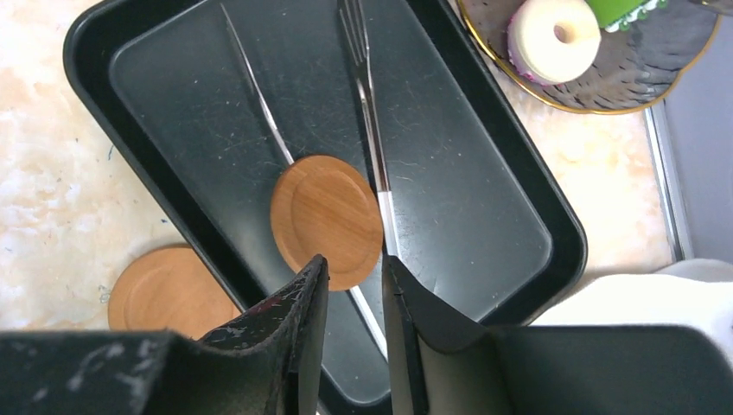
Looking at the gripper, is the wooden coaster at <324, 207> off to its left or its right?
Left.
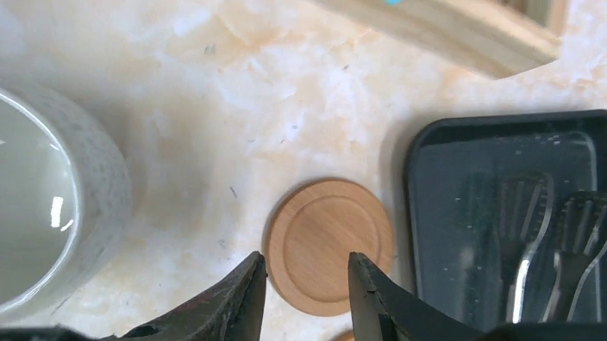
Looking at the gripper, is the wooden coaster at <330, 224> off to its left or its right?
Right.
